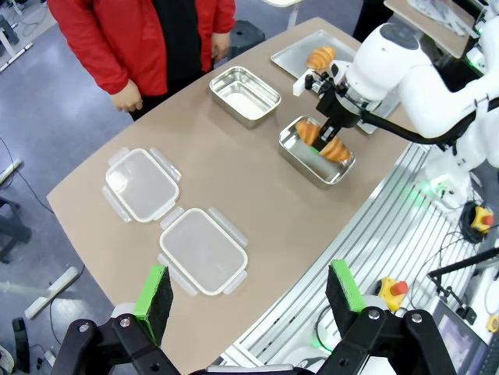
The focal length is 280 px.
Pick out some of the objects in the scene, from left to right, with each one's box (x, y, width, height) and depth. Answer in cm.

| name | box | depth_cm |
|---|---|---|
| clear plastic lid | [106, 148, 73, 75] | 66.4 |
| clear plastic lid | [160, 208, 88, 87] | 62.7 |
| metal container | [210, 66, 71, 63] | 79.6 |
| metal tray | [271, 30, 128, 104] | 88.2 |
| metal container | [279, 116, 77, 73] | 71.6 |

